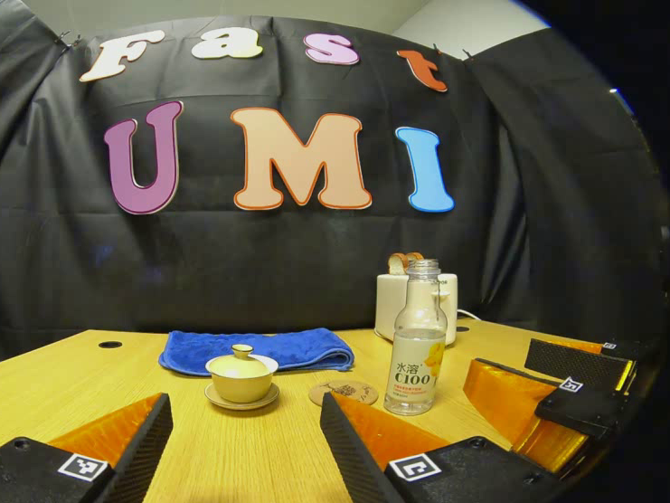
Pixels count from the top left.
Input: At what distance from the camera does the bottle @ column 416, row 340 appear?
a) 62.2 cm
b) 28.4 cm
Output: b
Input: How much distance separates the camera from the cream lidded teacup @ column 241, row 376?
a) 66.5 cm
b) 26.4 cm
c) 41.9 cm
Output: b
Input: I'm checking: the point at column 136, row 260 further than 30 cm from the camera?
a) Yes
b) No
Output: a
